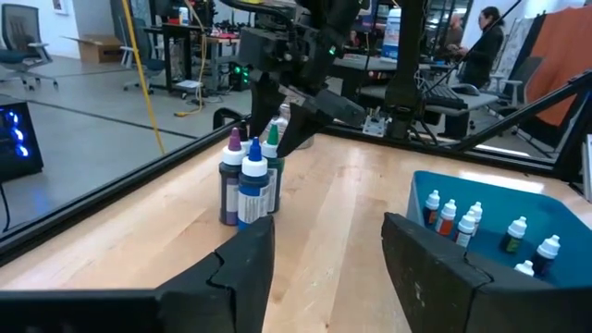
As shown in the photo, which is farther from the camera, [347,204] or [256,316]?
[347,204]

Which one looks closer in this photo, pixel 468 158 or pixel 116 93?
pixel 468 158

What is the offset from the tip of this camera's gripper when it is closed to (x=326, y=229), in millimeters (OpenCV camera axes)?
(26, 58, 272)

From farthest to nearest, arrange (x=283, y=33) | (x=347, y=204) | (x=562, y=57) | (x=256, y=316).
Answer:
1. (x=562, y=57)
2. (x=347, y=204)
3. (x=283, y=33)
4. (x=256, y=316)

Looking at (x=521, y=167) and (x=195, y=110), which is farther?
(x=195, y=110)

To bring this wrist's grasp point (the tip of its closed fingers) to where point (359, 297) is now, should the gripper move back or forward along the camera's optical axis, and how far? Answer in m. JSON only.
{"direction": "forward", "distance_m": 0.179}

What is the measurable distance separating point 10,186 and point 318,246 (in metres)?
2.209

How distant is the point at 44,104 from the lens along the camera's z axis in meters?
3.094

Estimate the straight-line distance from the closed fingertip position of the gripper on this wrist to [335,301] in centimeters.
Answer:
20.3

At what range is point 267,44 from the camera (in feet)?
0.905

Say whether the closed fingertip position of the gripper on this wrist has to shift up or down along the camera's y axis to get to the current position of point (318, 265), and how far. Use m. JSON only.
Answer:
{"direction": "down", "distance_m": 0.084}

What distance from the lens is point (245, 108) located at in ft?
11.629

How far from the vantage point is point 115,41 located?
16.530 ft

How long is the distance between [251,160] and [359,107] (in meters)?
0.128

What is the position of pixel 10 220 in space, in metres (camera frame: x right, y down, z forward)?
(-1.428, 0.254, 1.472)

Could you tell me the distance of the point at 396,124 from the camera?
0.711 meters

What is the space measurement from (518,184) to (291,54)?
1.796 ft

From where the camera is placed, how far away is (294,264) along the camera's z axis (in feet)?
1.048

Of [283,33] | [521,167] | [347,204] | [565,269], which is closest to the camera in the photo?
[283,33]

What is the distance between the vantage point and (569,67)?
3.265m

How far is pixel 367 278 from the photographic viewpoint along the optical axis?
312 millimetres

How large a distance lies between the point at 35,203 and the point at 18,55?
2948 mm

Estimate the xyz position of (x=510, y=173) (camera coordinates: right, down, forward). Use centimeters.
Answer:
(45.6, 0.8, 64.0)

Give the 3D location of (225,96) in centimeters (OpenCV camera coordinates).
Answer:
(-97.5, -97.0, 398.6)

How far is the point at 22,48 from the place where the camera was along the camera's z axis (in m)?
3.466

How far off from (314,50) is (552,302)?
0.991ft

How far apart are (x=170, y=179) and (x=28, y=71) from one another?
4634mm
